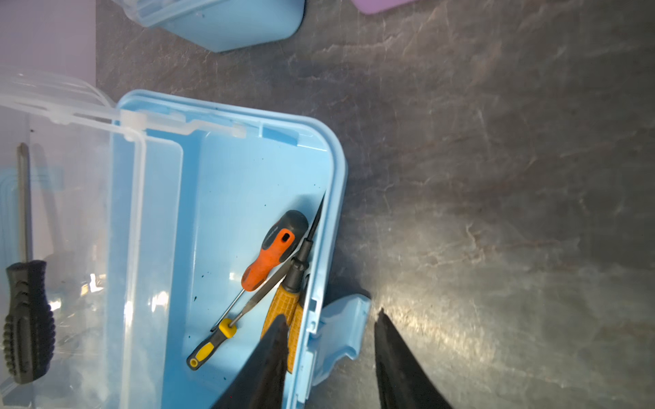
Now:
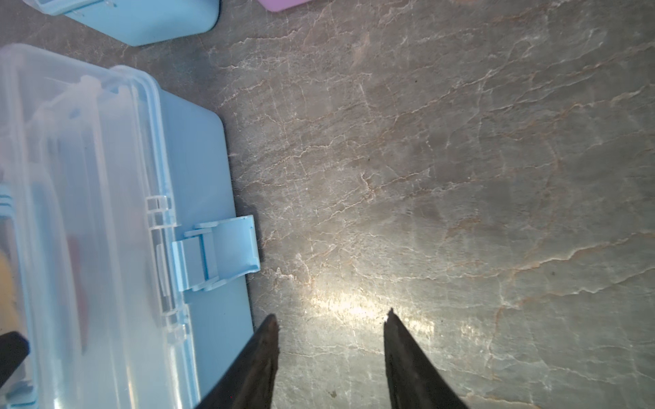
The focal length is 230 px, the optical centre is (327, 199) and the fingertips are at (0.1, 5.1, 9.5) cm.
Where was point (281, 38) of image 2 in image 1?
[374, 46]
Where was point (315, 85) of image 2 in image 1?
[413, 106]
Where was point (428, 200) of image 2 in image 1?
[572, 281]
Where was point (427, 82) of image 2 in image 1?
[595, 115]
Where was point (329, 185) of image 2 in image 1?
[419, 230]
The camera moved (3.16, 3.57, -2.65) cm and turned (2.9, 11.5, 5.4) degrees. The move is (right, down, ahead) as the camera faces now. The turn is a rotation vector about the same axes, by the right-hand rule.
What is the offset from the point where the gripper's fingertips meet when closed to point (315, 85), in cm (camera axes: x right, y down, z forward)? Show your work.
Match in image 1: (413, 106)
Lens distortion: small
Without the rotation = (413, 106) rotated by (-2.9, -11.5, -5.4) degrees = (355, 118)
Disparity in x = 355 − 315 = 40 px
Pixels from centre = 355 − 327 = 28 px
Depth = (focal length × move right − pixels from centre × move ahead) / disparity = (230 × 3.16 − 28 × (-2.65)) / 40 = (726.8 − (-74.2)) / 40 = 801 / 40 = 20.0 cm
Right of the camera ≈ -1.1 cm
Down from the camera ≈ -9.3 cm
Offset = (right, down, depth) − fingertips = (-1.1, -9.3, 20.0) − (0.1, 5.1, 9.5) = (-1.2, -14.4, 10.5) cm
Between the fingers? no
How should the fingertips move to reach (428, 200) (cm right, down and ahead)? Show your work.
Match in image 1: (572, 281)
Lens distortion: small
Without the rotation = (572, 281) rotated by (-2.9, -11.5, -5.4) degrees = (498, 261)
Disparity in x = 498 − 428 = 70 px
Pixels from centre = 498 − 327 = 171 px
Depth = (focal length × move right − pixels from centre × move ahead) / disparity = (230 × 3.16 − 171 × (-2.65)) / 70 = (726.8 − (-453.15)) / 70 = 1179.95 / 70 = 16.9 cm
Right of the camera = (x − centre x) × depth / focal length = (428 − 327) × 16.9 / 230 = 7.4 cm
Down from the camera = (y − centre y) × depth / focal length = (200 − 199) × 16.9 / 230 = 0.1 cm
Offset = (right, down, depth) − fingertips = (7.4, 0.1, 16.9) − (0.1, 5.1, 9.5) = (7.3, -5.0, 7.4) cm
Between the fingers? no
